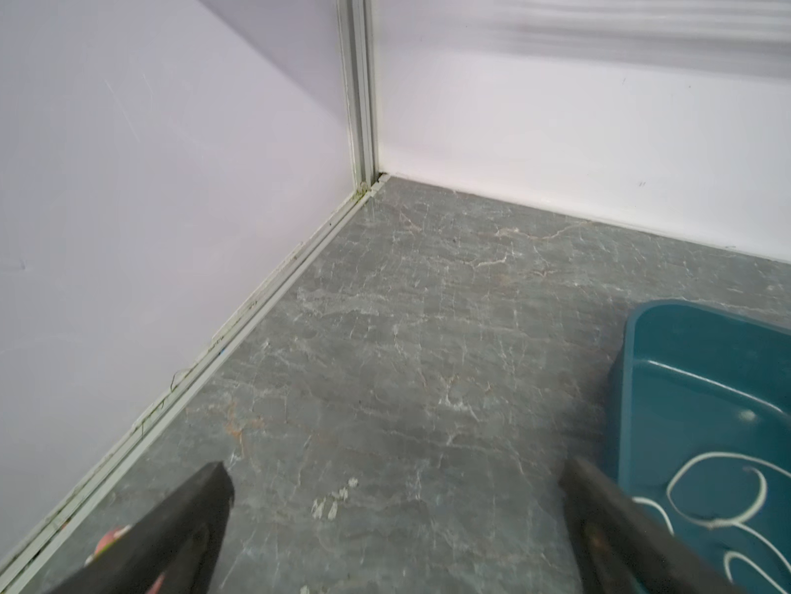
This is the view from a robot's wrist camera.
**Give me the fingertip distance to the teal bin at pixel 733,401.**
336 millimeters.

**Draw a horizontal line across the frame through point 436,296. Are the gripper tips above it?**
No.

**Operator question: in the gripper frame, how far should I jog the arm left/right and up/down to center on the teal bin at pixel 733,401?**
Right by 284 millimeters, down by 109 millimeters.

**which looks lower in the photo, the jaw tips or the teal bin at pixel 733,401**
The jaw tips.

